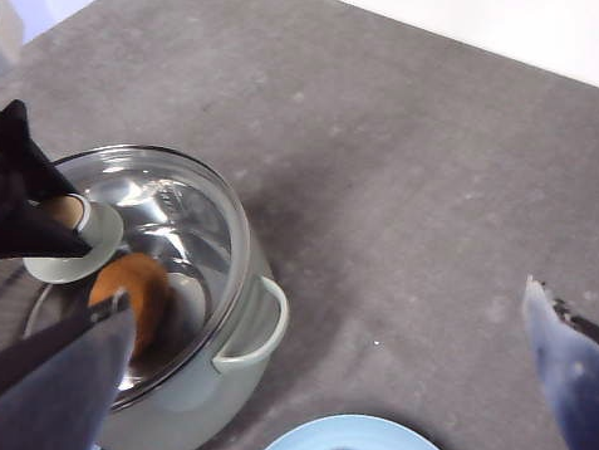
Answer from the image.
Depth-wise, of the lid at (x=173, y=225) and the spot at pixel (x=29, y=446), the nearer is the spot at pixel (x=29, y=446).
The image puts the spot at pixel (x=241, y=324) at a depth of 41.2 cm.
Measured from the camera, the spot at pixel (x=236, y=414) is 49.4 cm away.
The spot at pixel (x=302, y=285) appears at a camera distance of 55.7 cm.
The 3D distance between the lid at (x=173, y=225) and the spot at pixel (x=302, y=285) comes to 13.5 cm.
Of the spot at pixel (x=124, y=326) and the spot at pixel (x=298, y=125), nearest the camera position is the spot at pixel (x=124, y=326).
